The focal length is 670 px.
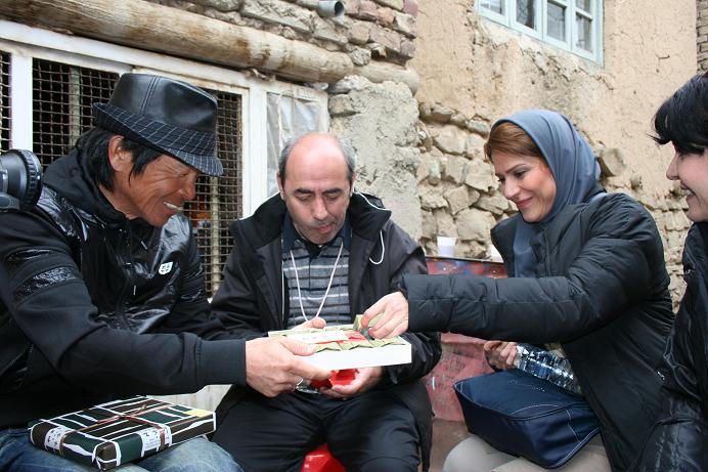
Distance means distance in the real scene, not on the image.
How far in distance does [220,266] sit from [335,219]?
131 cm

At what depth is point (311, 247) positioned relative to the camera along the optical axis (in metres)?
2.88

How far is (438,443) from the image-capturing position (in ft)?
11.0

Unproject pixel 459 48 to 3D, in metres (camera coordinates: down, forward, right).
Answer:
(-1.46, 5.27, 0.83)

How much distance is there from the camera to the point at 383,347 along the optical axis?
204 cm

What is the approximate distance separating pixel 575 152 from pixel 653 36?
5.65 meters

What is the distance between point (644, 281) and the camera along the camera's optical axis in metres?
2.11

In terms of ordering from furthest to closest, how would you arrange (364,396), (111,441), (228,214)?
(228,214), (364,396), (111,441)

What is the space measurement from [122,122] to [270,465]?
1.30 m

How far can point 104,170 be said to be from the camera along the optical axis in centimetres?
220

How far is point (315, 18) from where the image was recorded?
3977 millimetres

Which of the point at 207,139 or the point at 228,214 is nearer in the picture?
the point at 207,139

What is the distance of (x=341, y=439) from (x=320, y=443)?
16cm

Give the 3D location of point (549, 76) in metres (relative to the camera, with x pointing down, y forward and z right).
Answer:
(-1.43, 6.05, 1.76)

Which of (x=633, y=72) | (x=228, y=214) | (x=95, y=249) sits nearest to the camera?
(x=95, y=249)

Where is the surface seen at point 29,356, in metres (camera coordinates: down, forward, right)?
(0.35, 1.96, -0.95)

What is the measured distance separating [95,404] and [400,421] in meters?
1.06

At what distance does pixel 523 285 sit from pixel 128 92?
4.59ft

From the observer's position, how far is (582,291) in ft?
6.62

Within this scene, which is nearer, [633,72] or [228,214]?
[228,214]

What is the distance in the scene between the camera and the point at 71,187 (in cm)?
211

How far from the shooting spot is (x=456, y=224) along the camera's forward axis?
17.2 feet

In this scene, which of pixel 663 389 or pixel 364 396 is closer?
pixel 663 389
